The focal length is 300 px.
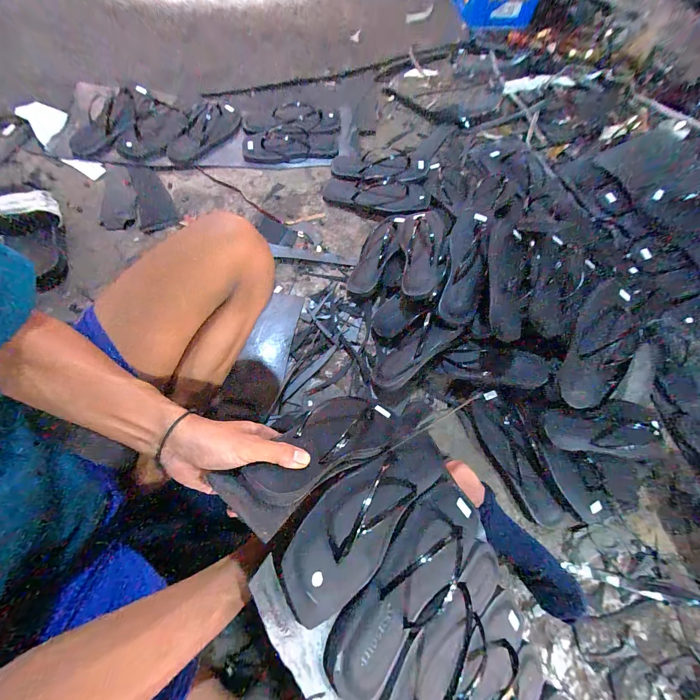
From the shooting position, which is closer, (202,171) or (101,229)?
(101,229)

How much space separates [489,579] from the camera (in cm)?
40.7

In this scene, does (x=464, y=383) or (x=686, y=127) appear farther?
(x=686, y=127)

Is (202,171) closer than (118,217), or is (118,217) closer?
(118,217)

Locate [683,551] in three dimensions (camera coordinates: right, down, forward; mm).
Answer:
(562, 339, 506)

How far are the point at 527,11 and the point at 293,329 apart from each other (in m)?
1.340

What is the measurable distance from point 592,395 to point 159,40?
5.054 ft

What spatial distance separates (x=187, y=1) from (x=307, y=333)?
136.0 cm

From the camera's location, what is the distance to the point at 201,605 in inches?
10.34

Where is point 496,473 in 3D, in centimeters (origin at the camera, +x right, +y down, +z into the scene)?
(25.6, 21.6, 52.6)

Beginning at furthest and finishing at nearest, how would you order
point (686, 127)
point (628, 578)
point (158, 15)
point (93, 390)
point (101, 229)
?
point (158, 15) → point (686, 127) → point (101, 229) → point (628, 578) → point (93, 390)

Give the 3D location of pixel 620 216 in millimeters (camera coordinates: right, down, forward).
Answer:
(630, -312, 699)

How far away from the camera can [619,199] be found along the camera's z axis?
0.707 metres

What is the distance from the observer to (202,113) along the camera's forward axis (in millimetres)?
771

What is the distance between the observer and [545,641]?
18.00 inches

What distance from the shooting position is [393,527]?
0.359 metres

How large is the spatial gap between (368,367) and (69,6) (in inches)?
55.50

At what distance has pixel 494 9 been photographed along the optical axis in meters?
0.930

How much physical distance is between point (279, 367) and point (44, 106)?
2.829ft

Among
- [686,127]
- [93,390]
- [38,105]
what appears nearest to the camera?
[93,390]

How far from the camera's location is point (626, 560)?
1.639ft

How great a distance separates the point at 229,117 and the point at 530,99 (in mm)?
848

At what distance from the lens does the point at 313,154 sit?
78.8cm
